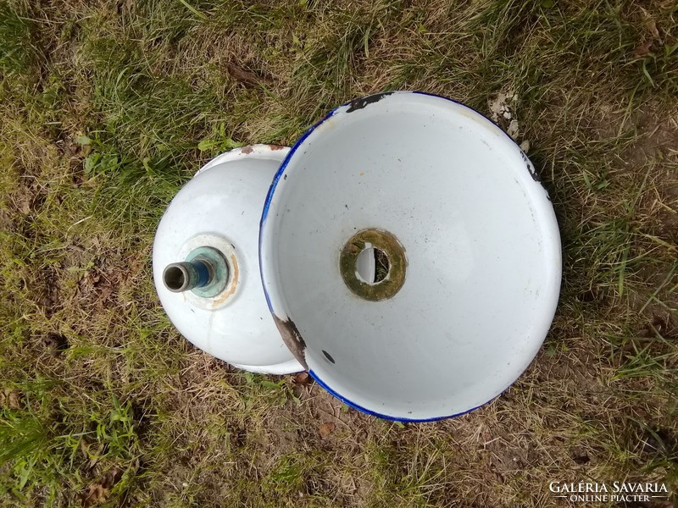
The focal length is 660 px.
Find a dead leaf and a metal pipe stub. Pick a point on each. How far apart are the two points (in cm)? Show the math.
Dead leaf: pixel (244, 74), depth ~ 89.0 cm
Metal pipe stub: pixel (198, 273), depth ~ 64.7 cm
Difference across the image ~ 26.2 cm
Depth difference = 89.0 - 64.7 = 24.3 cm
Total distance = sqrt(difference across the image**2 + depth difference**2) = sqrt(26.2**2 + 24.3**2) = 35.7 cm
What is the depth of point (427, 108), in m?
0.621
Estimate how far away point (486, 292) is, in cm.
67.1
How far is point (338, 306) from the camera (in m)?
0.680
